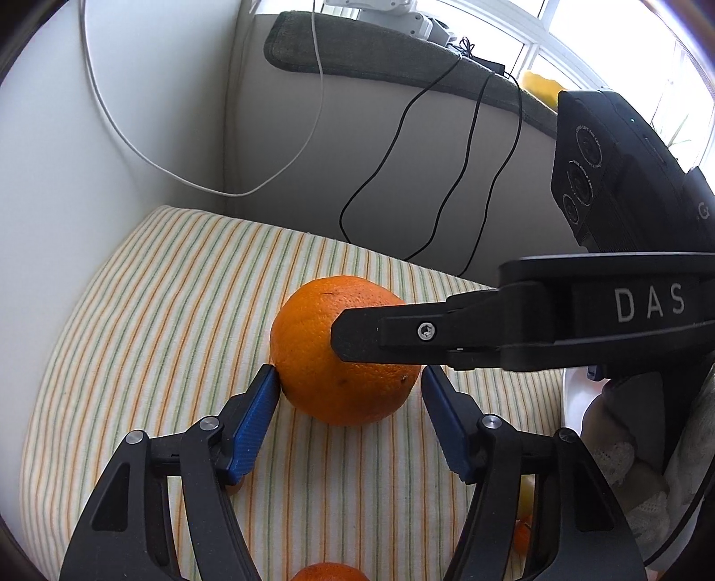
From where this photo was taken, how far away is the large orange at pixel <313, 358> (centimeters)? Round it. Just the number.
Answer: 10
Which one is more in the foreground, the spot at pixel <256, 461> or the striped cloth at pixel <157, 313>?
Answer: spot at pixel <256, 461>
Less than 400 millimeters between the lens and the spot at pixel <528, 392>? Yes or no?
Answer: Yes
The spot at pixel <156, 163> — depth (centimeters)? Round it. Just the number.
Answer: 18
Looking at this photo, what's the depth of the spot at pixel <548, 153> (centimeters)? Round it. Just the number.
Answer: 27
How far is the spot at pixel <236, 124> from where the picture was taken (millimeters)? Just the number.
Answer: 286
